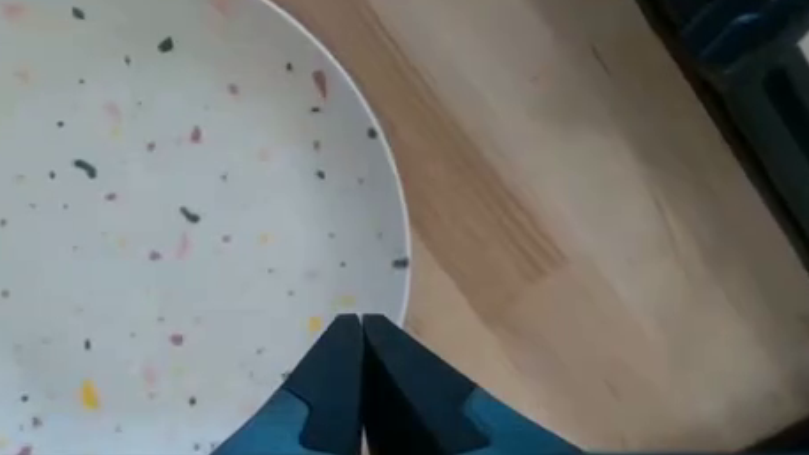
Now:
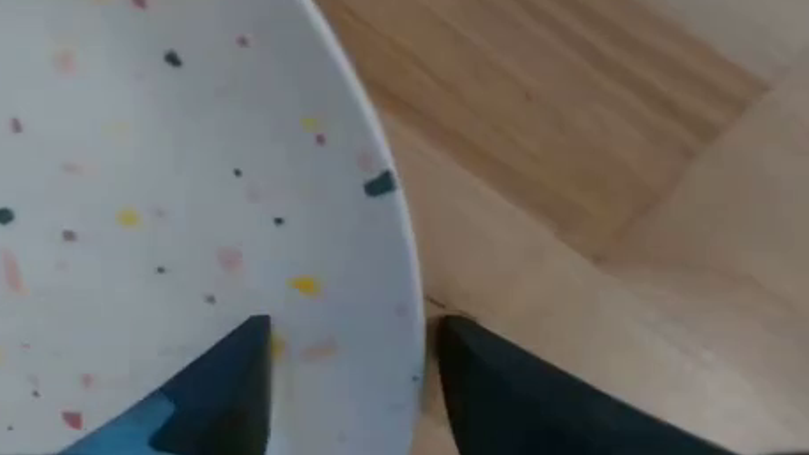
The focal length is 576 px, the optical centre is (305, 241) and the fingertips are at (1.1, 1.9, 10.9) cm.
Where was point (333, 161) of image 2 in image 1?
[381, 247]
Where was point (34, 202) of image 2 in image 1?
[215, 216]
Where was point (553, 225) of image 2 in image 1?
[467, 296]
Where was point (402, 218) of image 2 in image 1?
[406, 282]
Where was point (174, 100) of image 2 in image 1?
[313, 193]
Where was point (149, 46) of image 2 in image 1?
[311, 166]
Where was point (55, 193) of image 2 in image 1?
[229, 215]
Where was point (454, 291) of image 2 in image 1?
[413, 317]
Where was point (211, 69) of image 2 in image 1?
[338, 186]
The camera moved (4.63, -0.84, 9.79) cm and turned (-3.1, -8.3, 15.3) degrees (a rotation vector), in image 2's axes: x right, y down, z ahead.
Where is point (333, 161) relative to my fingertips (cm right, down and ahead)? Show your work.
Same point in image 1: (381, 247)
Lens distortion: small
Corrected for the turn = (381, 247) rotated by (3.1, 8.3, -15.3) degrees = (462, 184)
Parallax in x = 462 - 333 = 129 px
Pixels from centre = 462 - 305 = 157 px
Depth = (focal length · move right - pixels from centre · move ahead) / parallax = (576 · 4.63 - 157 · 9.79) / 129 = (2666.88 - 1537.03) / 129 = 1129.85 / 129 = 8.8 cm
Right of the camera = (x - centre x) · depth / focal length = (333 - 305) · 8.8 / 576 = 0.4 cm
Down from the camera = (y - centre y) · depth / focal length = (161 - 241) · 8.8 / 576 = -1.2 cm
From the fingertips = (right, down, depth) - fingertips = (0.4, -1.2, 8.8) - (1.1, 1.9, 10.9) = (-0.7, -3.1, -2.1) cm
If I closed now, would that point be between the fingertips? no
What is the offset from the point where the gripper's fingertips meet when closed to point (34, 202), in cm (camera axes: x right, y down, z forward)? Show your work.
Same point in image 1: (215, 216)
Lens distortion: small
Corrected for the turn = (215, 216) rotated by (3.1, 8.3, -15.3) degrees = (291, 199)
Parallax in x = 291 - 34 = 257 px
Pixels from centre = 291 - 305 = -14 px
Depth = (focal length · move right - pixels from centre · move ahead) / parallax = (576 · 4.63 - (-14) · 9.79) / 257 = (2666.88 - (-137.06)) / 257 = 2803.94 / 257 = 10.9 cm
Right of the camera = (x - centre x) · depth / focal length = (34 - 305) · 10.9 / 576 = -5.1 cm
Down from the camera = (y - centre y) · depth / focal length = (202 - 241) · 10.9 / 576 = -0.7 cm
From the fingertips = (right, down, depth) - fingertips = (-5.1, -0.7, 10.9) - (1.1, 1.9, 10.9) = (-6.2, -2.6, 0.0) cm
If I closed now, would that point be between the fingertips? no
